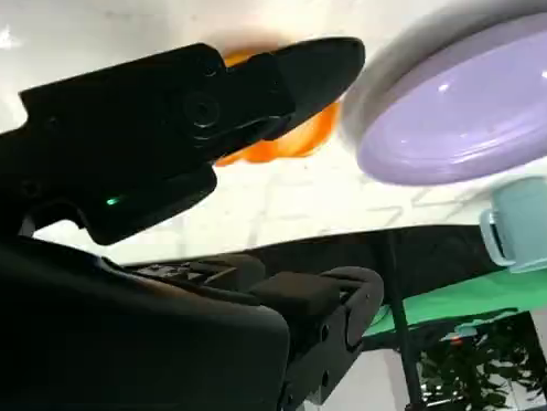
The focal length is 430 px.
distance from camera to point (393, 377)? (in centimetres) 214.9 cm.
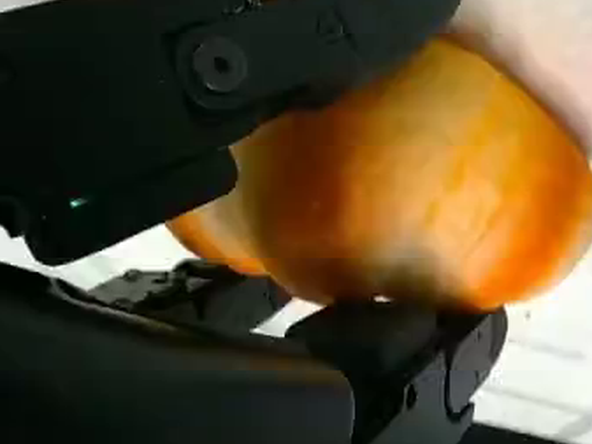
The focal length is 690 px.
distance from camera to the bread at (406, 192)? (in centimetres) 11.0 cm.
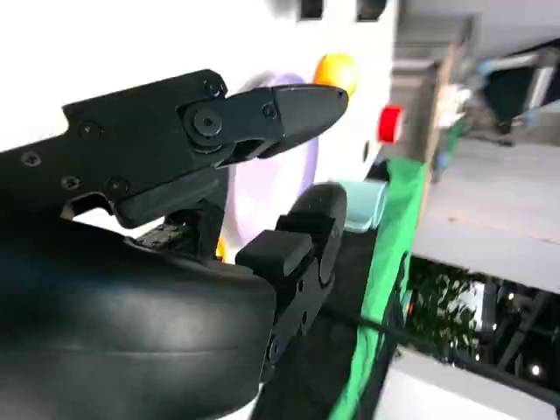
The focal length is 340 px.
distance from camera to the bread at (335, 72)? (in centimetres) 43.9 cm.
